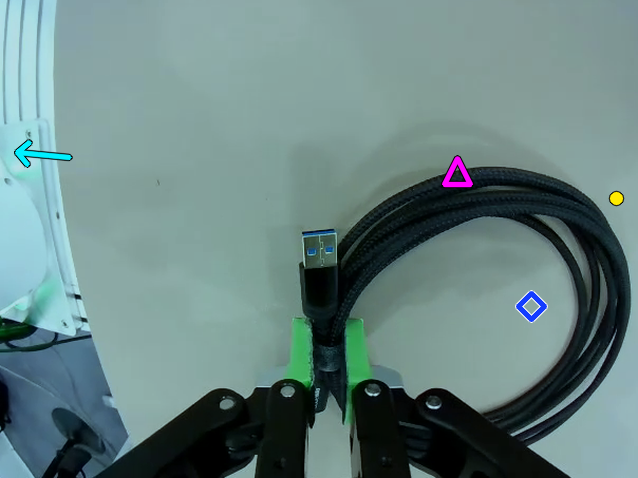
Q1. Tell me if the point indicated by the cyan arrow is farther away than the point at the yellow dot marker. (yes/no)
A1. Yes.

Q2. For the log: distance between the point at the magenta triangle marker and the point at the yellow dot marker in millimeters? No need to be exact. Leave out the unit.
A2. 81

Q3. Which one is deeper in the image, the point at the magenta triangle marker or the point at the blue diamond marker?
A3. point at the blue diamond marker

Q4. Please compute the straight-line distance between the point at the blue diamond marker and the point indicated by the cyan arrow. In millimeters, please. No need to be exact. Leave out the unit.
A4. 443

